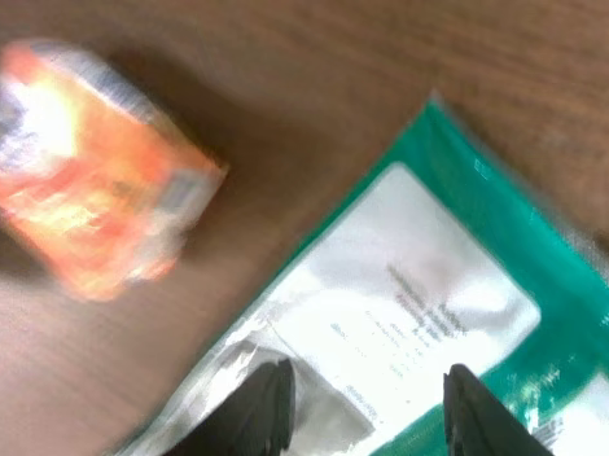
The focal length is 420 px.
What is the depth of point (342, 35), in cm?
13.1
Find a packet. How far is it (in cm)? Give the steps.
Position in the image: (97, 182)
Opposite edges: (14, 235), (144, 97)
Apparent size = √((144 - 14)² + (235 - 97)²) = 190 px
Real size ≈ 5.9 cm
Distance from the camera = focal length · real size / apparent size = 420 · 5.9 / 190 = 13.0 cm
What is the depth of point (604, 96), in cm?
11.7
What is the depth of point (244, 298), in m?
0.150
